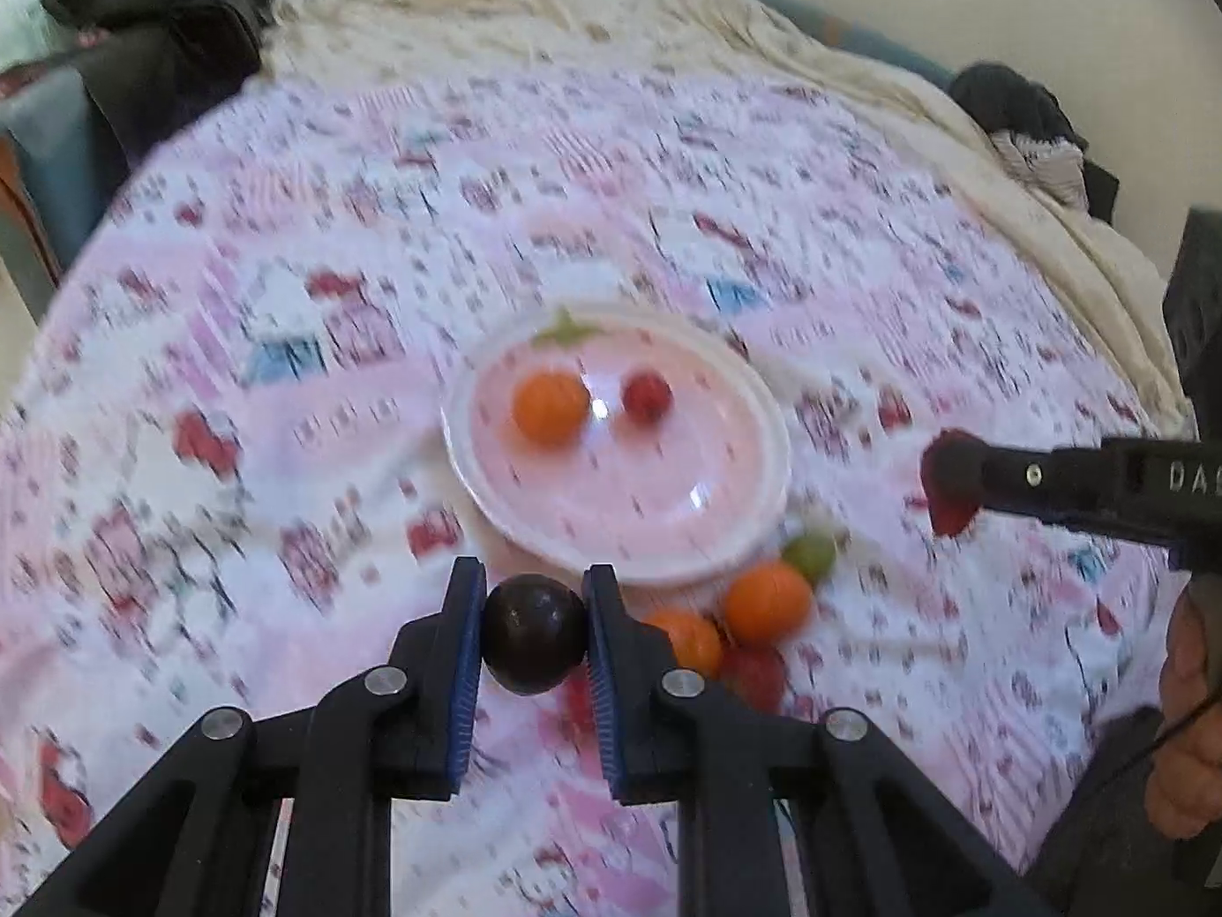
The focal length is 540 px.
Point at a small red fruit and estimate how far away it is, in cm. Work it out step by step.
Location: (648, 397)
Endpoints: (626, 379), (664, 417)
Span in pixels = √((664 − 626)² + (417 − 379)²) = 54 px
Real span ≈ 3.1 cm
Distance = focal length × real span / span in pixels = 540 × 3.1 / 54 = 31.0 cm
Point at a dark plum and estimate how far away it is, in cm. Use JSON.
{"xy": [532, 633], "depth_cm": 10.2}
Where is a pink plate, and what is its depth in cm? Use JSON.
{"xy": [739, 521], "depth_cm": 27.0}
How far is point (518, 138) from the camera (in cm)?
52.0
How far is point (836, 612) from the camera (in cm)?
24.5
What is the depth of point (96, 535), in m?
0.21
